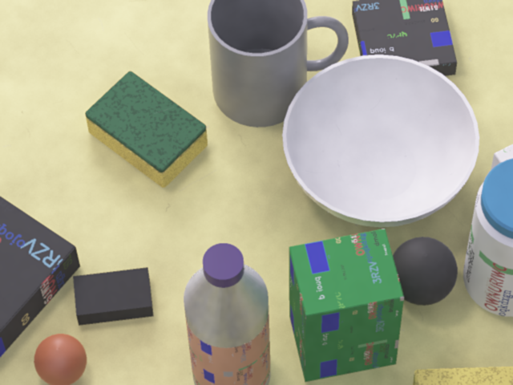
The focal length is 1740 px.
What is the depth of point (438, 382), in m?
1.381
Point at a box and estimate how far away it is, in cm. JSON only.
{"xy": [345, 304], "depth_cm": 131.8}
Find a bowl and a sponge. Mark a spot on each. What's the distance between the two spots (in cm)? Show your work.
Bowl: pixel (381, 140), depth ≈ 153.0 cm
Sponge: pixel (147, 128), depth ≈ 150.7 cm
Offset in the image plane ≈ 20.5 cm
Depth offset = 153.0 − 150.7 = 2.3 cm
Total distance = √(offset in the image plane² + depth offset²) = √(20.5² + 2.3²) = 20.6 cm
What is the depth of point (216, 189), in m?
1.513
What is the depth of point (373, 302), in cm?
131.8
